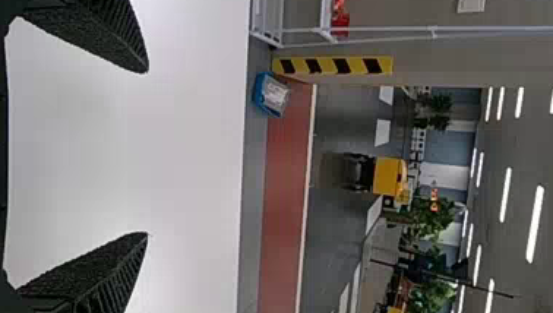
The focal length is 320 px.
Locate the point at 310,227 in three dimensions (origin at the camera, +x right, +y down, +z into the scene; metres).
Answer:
(0.371, 0.768, 3.445)

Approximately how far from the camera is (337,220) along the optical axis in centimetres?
437.6

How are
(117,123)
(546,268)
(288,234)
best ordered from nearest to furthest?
(117,123), (288,234), (546,268)

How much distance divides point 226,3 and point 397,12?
5.616ft

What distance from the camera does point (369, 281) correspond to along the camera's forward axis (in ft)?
23.937

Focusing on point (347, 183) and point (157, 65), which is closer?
point (157, 65)

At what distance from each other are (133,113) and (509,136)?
915.7 cm

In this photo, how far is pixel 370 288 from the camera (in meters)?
7.545

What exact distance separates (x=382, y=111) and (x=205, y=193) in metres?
6.935

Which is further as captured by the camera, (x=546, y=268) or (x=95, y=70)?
(x=546, y=268)

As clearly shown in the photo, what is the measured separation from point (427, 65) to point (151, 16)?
1.797 m

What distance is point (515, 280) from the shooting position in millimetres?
5752

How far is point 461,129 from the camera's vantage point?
514.82 inches

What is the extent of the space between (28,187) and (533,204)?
6.846m

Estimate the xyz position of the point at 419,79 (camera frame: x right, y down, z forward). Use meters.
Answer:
(0.973, -0.524, 2.153)

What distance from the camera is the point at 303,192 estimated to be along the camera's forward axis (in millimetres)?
3150

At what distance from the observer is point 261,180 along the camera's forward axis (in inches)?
92.63

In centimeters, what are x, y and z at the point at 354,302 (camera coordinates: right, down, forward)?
(148.8, 277.3, 605.0)

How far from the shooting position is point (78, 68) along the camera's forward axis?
0.263 metres

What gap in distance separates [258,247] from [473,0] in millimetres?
2087

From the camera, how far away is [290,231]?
9.735 feet

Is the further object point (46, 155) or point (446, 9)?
point (446, 9)

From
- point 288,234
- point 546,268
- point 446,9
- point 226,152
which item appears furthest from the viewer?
point 546,268
